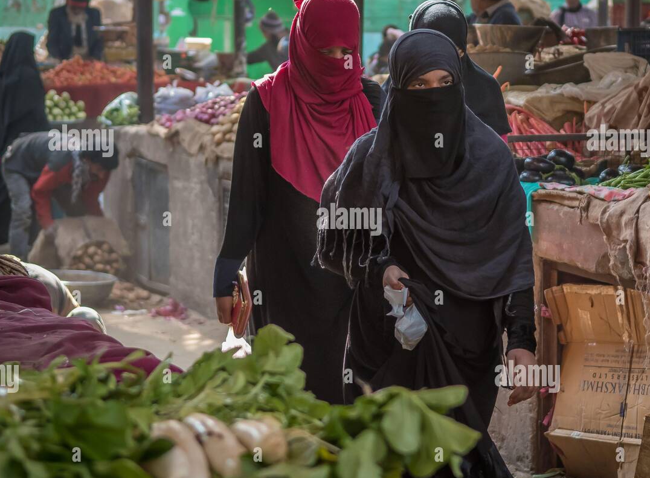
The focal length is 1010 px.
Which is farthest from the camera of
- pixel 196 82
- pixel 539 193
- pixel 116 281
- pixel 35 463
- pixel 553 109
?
pixel 196 82

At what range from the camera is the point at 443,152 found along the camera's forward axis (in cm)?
269

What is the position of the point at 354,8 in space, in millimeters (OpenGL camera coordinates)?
(94, 739, -3238)

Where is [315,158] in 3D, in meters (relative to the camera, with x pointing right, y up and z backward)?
(-0.03, 0.26, -3.30)

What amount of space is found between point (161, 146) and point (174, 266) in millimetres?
955

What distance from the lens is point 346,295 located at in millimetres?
3347

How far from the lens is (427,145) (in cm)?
270

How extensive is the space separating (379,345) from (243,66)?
28.8 ft

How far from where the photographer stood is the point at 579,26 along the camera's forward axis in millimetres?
13354

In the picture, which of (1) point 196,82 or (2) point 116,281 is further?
(1) point 196,82

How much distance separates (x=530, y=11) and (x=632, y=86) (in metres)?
7.73

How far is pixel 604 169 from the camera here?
202 inches

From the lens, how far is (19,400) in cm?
153

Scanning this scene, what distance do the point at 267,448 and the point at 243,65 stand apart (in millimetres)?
10005

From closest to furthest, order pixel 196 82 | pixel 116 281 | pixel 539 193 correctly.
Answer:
1. pixel 539 193
2. pixel 116 281
3. pixel 196 82

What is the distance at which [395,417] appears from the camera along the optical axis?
4.92 ft

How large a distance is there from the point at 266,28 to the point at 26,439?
1155 cm

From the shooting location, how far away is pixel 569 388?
170 inches

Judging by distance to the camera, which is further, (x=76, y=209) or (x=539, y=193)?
(x=76, y=209)

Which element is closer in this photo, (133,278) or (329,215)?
(329,215)

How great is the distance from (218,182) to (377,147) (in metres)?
4.55

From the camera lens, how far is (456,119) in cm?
267

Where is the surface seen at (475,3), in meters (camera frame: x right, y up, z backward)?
(1.20, 1.88, -8.04)
